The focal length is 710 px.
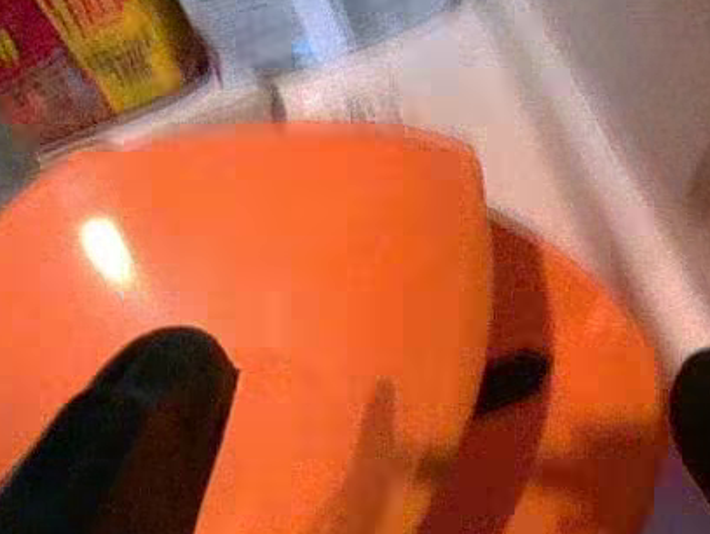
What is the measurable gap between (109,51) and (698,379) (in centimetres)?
34.8

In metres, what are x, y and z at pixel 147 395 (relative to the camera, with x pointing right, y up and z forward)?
(-0.023, -0.014, 0.079)

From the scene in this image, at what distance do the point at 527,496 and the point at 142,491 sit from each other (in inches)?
3.71

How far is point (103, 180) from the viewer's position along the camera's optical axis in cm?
22.2

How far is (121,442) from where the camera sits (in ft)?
0.233

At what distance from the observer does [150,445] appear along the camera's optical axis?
2.96 inches

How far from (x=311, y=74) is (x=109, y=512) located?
0.310 meters

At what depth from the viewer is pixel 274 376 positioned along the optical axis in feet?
0.669

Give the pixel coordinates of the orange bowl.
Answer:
(236,351)

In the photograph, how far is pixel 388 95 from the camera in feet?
1.048

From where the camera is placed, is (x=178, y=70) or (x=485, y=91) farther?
(x=178, y=70)

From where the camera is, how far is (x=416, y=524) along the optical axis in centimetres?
10.4

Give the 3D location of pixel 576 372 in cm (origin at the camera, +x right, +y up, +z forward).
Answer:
(5.1, -2.4, 15.8)

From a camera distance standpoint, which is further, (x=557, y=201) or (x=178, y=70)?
(x=178, y=70)

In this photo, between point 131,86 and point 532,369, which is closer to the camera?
point 532,369

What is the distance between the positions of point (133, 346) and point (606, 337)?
0.110 m

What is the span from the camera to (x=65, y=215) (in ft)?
0.732

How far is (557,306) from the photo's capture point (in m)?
0.173
